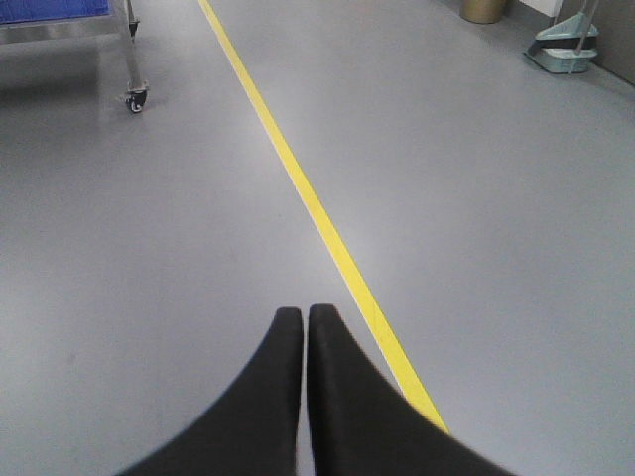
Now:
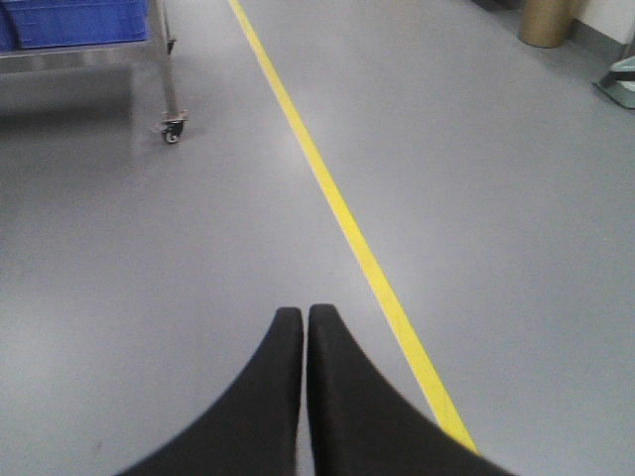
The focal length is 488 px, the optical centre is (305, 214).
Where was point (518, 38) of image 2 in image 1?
[460, 16]
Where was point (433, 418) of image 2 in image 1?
[364, 321]
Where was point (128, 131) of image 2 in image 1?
[94, 103]
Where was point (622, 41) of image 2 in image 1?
[550, 14]
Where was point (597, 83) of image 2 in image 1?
[526, 52]
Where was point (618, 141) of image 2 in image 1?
[542, 101]
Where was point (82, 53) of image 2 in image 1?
[48, 26]
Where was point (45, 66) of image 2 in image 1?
[13, 39]
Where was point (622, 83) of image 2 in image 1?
[547, 50]
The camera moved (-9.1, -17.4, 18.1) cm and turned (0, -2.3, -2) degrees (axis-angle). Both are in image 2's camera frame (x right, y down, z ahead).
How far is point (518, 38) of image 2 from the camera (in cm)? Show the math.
Match in image 1: (460, 16)
Lens distortion: small
Without the rotation = (460, 16) rotated by (0, 2.3, 2) degrees = (489, 19)
Parallax in x = 489 - 518 = -29 px
Pixels from centre = 489 - 305 = 184 px
Depth = (focal length × move right - pixels from centre × move ahead) / parallax = (488 × (-9.1) - 184 × 18.1) / (-29) = (-4440.8 - 3330.4) / (-29) = -7771.2 / (-29) = 268.0 cm
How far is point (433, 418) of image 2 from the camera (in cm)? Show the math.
Match in image 1: (364, 321)
Lens distortion: small
Without the rotation = (364, 321) rotated by (0, 2.3, 2) degrees = (380, 324)
Parallax in y = 324 - 418 = -94 px
Pixels from centre = 324 - 214 = 110 px
Depth = (focal length × move down - pixels from centre × move ahead) / parallax = (488 × (-17.4) - 110 × 18.1) / (-94) = (-8491.2 - 1991) / (-94) = -10482.2 / (-94) = 111.5 cm
